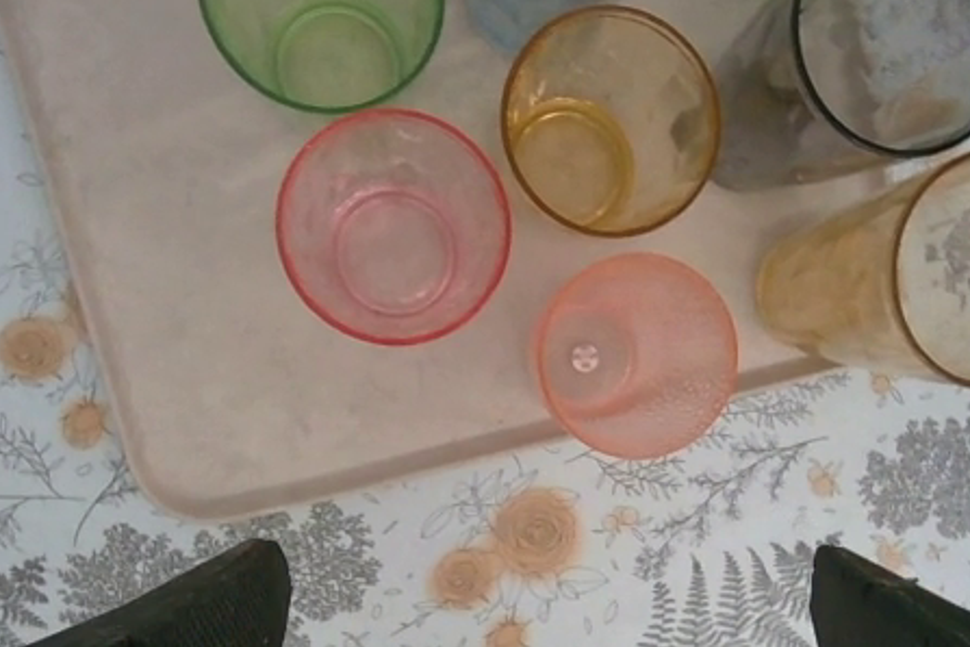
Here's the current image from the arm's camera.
The left/right displacement of the tray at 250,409 relative to the tool tip is 136 mm to the left.
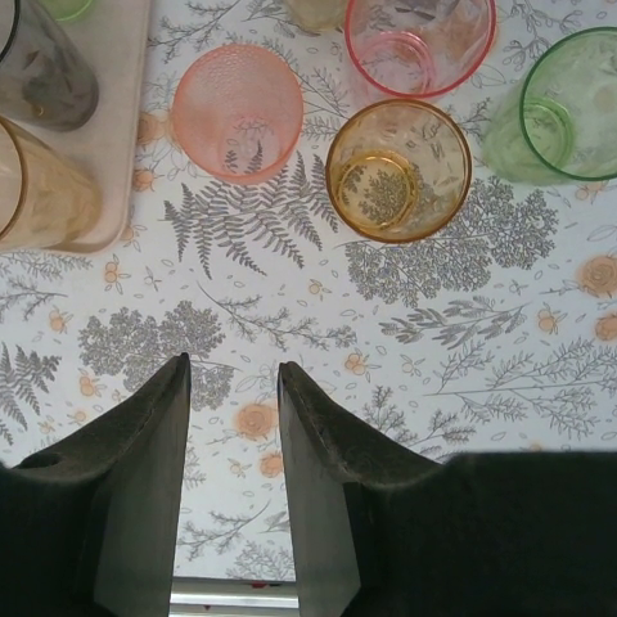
The left/right displacement of the tray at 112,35 relative to the tool tip is 98 mm to the left.
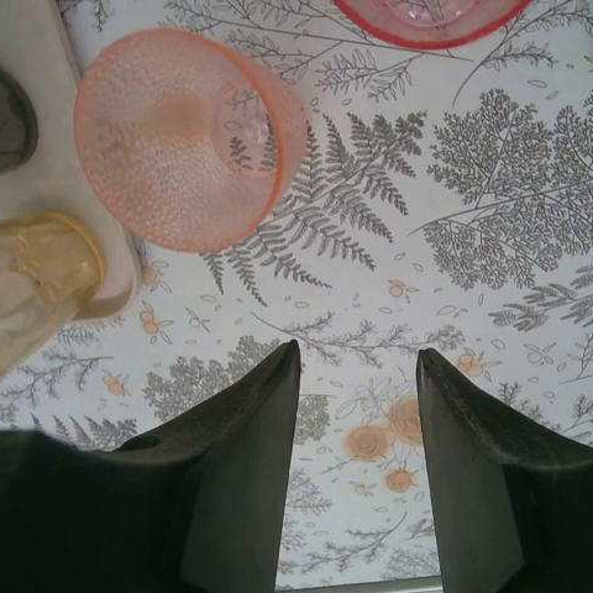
The left/right displacement of the dimpled salmon tumbler at 192,132 relative to the tool tip is 89 mm to the left.
